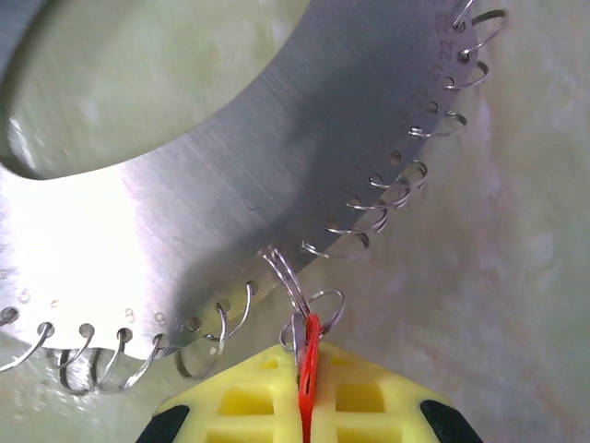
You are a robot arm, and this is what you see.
(1) Can you tell me which is farther away, point x=120, y=412 or the red key seen at x=311, y=354?
Solution: point x=120, y=412
(2) Find the distance between point x=489, y=113 and the camera. I need it in inches.
Solution: 5.3
(3) What is the distance between point x=182, y=262 and the red key seen at x=311, y=354, measured point to point? I need it in inches.
Solution: 1.9
(4) What is the true 3D distance from point x=168, y=38 to point x=0, y=230? I need it in inches.
Solution: 2.7
(5) Under 2 inches from the camera, point x=182, y=262?
Solution: no
(6) How far would I have to move to get from point x=120, y=412 to point x=489, y=113 in a straight line? I need it in inches.
Solution: 6.5
(7) Give the depth of point x=0, y=230 relative to the camera. I need it in inches.
Solution: 3.6
(8) Report the depth value at point x=168, y=38. I need it in inches.
Solution: 4.1
